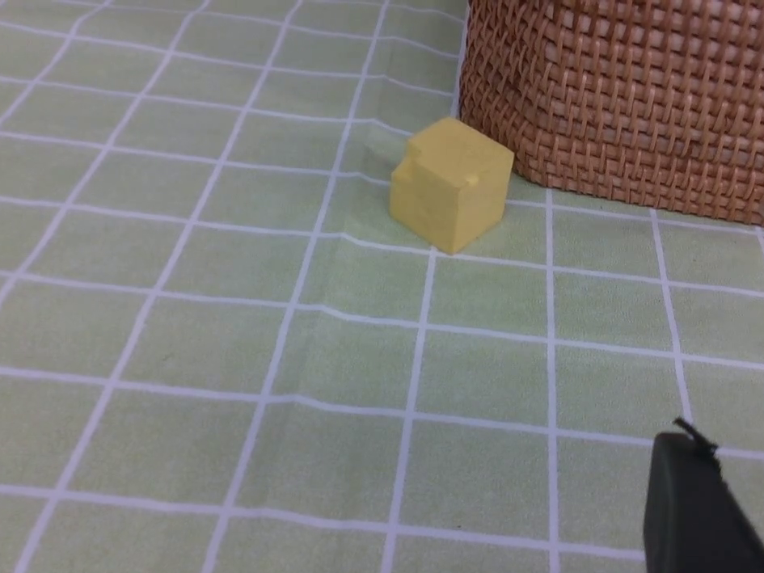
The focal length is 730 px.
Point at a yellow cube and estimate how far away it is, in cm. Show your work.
Position in the image: (449, 182)
Endpoints: (421, 236), (481, 133)
Apparent size = √((481 − 421)² + (236 − 133)²) = 119 px
True size ≈ 4.8 cm
Depth = focal length × true size ÷ apparent size = 730 × 4.8 ÷ 119 = 29.4 cm
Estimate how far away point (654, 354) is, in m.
0.28
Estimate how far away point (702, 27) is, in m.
0.27
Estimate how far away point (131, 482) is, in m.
0.21
